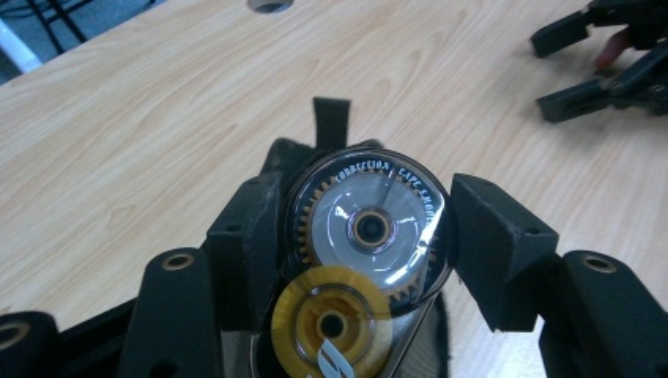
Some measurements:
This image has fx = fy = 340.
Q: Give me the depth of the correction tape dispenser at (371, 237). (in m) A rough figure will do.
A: Looks like 0.09m.
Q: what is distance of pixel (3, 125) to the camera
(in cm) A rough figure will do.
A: Roughly 27cm.
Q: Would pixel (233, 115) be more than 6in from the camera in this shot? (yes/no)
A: Yes.
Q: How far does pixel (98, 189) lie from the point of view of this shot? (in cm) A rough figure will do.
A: 24cm or so.
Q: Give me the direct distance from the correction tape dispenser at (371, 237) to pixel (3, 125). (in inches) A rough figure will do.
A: Close to 13in.
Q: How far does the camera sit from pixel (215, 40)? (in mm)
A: Approximately 323mm.
